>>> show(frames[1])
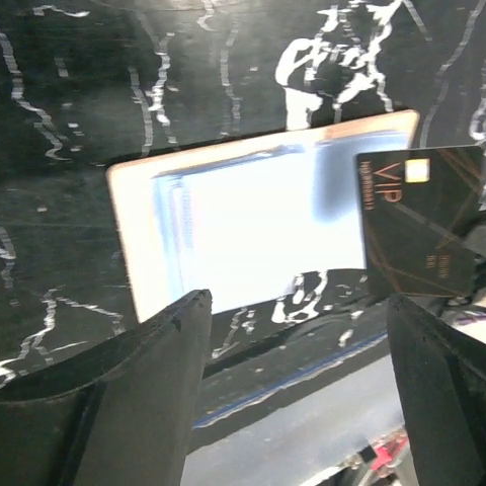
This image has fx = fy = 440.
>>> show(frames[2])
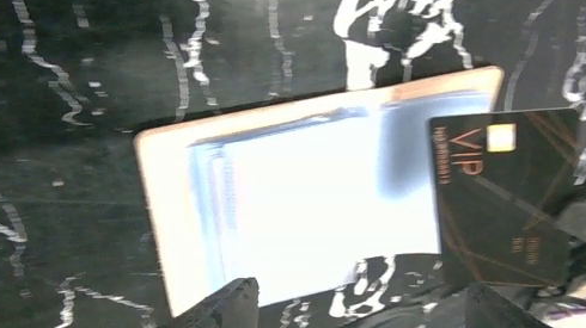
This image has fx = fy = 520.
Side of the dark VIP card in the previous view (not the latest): right.
